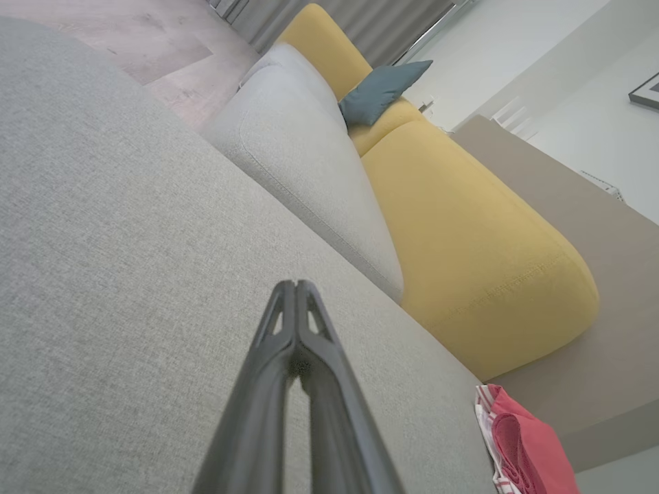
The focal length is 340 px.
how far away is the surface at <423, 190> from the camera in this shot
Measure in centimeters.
Approximately 114.1 centimeters

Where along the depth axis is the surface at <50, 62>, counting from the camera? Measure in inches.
Approximately 10.5 inches

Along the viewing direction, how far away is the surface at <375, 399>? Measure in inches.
Approximately 12.3 inches

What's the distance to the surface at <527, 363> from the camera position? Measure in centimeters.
Approximately 90.2 centimeters

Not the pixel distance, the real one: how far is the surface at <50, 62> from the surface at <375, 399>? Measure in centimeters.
Approximately 42.0 centimeters

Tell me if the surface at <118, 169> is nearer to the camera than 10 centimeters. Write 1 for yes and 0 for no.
0

